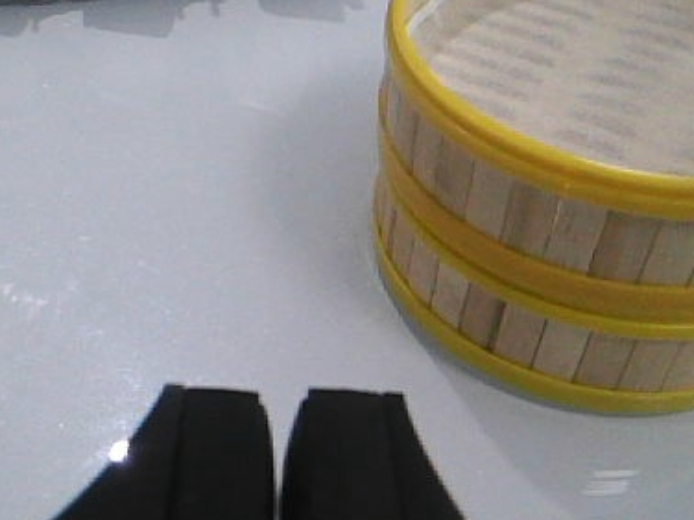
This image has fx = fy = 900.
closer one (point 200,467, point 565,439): Point 200,467.
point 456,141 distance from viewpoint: 35.2 cm.
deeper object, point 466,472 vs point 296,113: Point 296,113.
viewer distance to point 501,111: 40.2 cm.
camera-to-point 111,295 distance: 44.1 cm.
